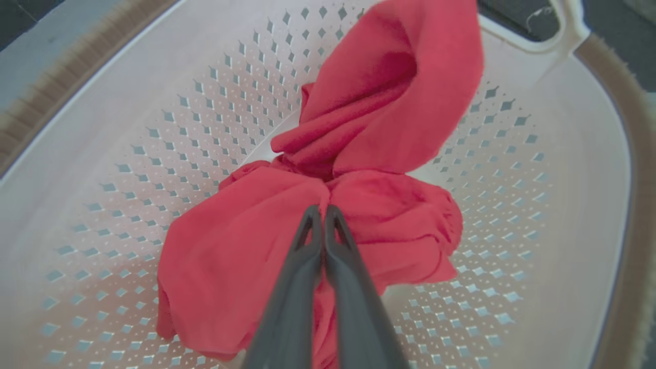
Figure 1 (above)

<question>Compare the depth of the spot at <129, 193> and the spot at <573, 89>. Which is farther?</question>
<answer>the spot at <129, 193></answer>
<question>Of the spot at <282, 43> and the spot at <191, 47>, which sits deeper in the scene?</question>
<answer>the spot at <282, 43></answer>
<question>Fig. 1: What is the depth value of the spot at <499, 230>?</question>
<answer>roughly 14.9 centimeters</answer>
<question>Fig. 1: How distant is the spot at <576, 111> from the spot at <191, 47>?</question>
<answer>roughly 20.2 centimeters</answer>
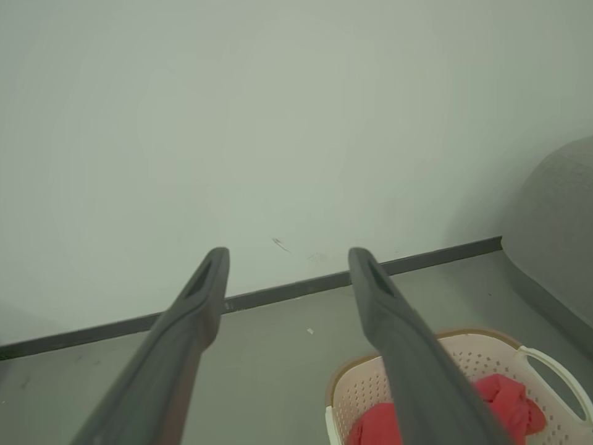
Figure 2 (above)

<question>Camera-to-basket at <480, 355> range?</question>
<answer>roughly 44.2 centimeters</answer>
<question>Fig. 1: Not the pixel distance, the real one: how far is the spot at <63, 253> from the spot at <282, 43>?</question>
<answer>roughly 18.1 centimeters</answer>
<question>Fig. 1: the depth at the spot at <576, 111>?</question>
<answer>roughly 11.7 centimeters</answer>
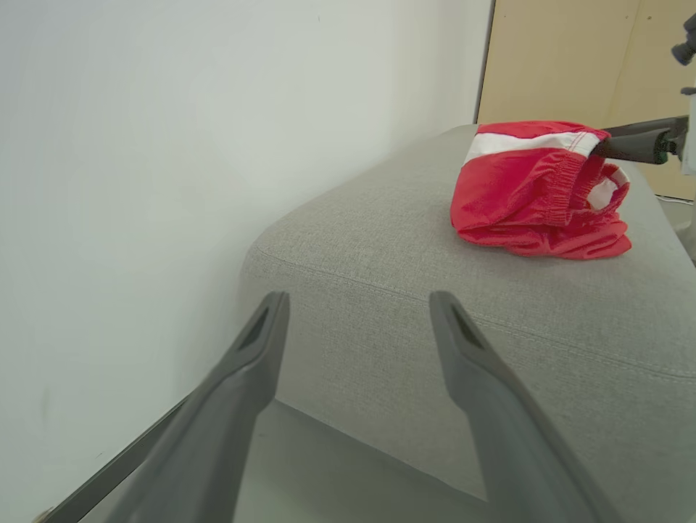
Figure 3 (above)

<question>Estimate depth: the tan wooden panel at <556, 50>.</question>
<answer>roughly 135.9 centimeters</answer>
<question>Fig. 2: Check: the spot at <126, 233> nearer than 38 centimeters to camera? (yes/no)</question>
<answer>no</answer>
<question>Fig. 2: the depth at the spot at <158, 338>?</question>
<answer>roughly 7.0 centimeters</answer>
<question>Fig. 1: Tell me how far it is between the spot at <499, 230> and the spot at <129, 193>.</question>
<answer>roughly 22.8 centimeters</answer>
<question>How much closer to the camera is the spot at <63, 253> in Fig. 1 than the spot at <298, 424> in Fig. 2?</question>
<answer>37.0 centimeters</answer>
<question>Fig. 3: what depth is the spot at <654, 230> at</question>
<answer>roughly 41.0 centimeters</answer>
